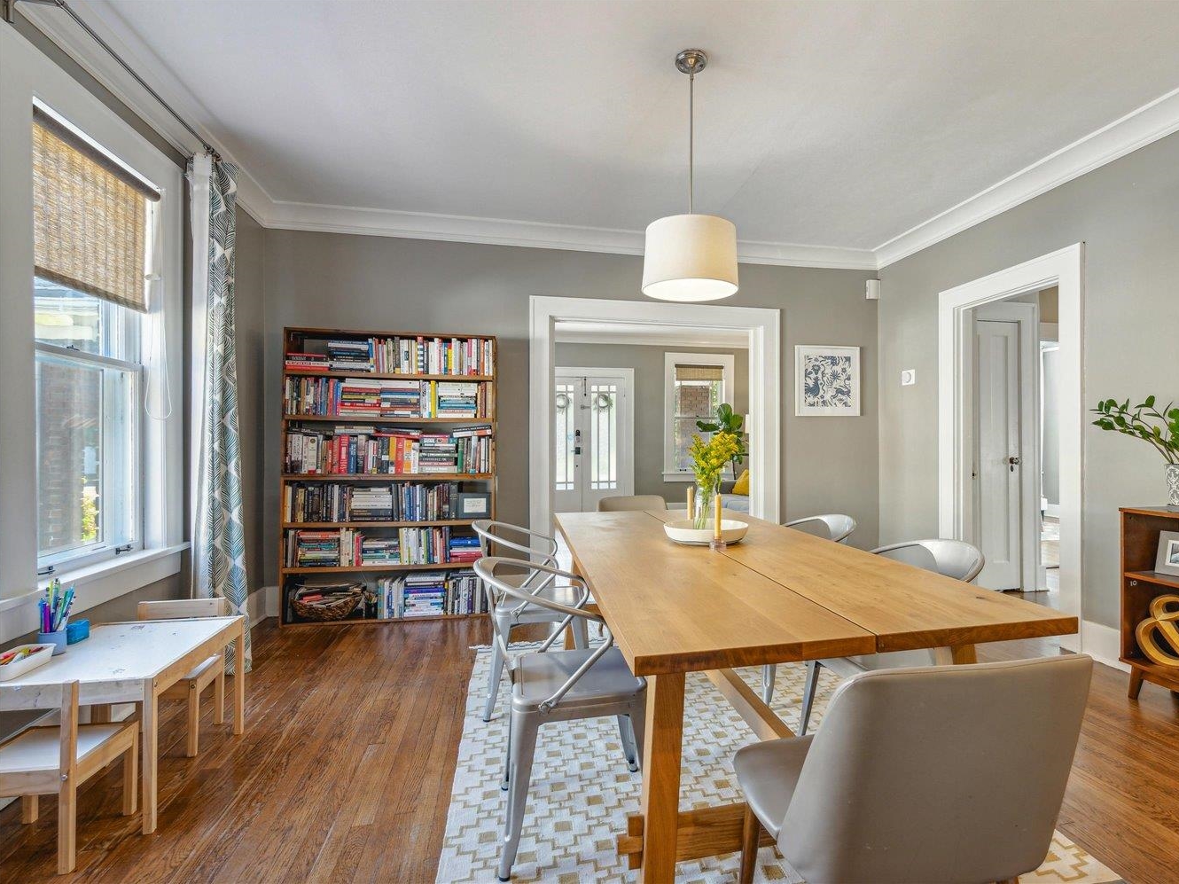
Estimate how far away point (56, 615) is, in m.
1.963
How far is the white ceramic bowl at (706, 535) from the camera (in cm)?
229.1
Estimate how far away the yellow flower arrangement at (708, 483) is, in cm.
217.2
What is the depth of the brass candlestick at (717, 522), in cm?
226.0
